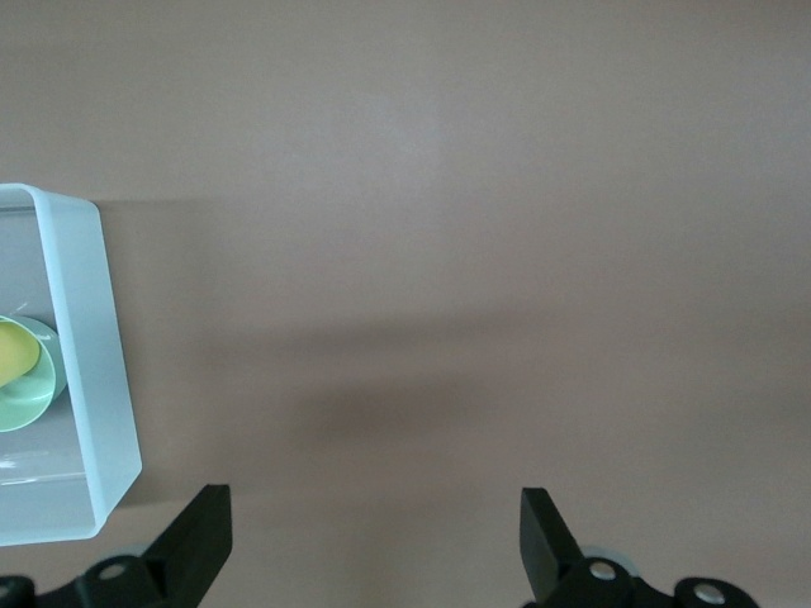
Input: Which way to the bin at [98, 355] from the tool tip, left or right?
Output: left
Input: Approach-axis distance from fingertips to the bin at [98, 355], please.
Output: about 0.320 metres
